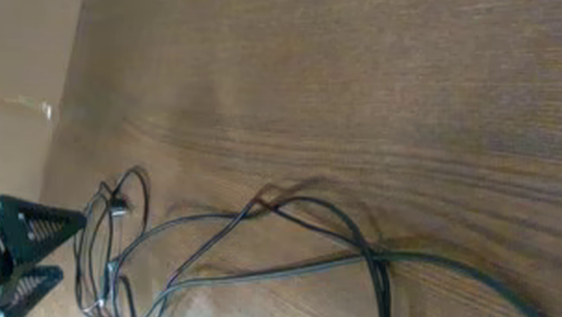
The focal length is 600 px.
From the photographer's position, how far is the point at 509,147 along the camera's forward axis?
266 mm

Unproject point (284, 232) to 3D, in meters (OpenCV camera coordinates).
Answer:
(0.001, 0.046, 0.377)

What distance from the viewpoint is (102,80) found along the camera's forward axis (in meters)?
0.736

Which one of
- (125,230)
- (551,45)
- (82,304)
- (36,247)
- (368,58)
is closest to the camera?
(551,45)

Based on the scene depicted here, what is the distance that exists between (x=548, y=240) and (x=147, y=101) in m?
0.436

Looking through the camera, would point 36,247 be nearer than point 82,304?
Yes

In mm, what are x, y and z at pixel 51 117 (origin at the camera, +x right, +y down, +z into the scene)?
(-348, -63, 871)

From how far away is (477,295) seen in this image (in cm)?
26.4

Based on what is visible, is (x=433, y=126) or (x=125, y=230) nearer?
(x=433, y=126)

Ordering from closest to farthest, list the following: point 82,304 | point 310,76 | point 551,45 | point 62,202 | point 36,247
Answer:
point 551,45, point 310,76, point 36,247, point 82,304, point 62,202

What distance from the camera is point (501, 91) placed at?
27.5 cm

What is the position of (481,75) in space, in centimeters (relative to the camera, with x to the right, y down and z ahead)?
(8.6, -3.6, 28.4)

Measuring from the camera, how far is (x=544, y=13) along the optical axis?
0.266 metres

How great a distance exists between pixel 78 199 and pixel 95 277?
5.42 inches

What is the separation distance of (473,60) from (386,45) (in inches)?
2.30

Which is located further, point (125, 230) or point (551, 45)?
point (125, 230)

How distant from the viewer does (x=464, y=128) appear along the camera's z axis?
0.286m

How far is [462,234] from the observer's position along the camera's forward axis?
0.904ft

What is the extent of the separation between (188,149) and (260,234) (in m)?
0.138

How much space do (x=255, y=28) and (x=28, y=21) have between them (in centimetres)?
52.4

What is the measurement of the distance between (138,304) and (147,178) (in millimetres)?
119

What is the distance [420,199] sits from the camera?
298 mm

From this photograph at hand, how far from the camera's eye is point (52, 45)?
2.811 ft
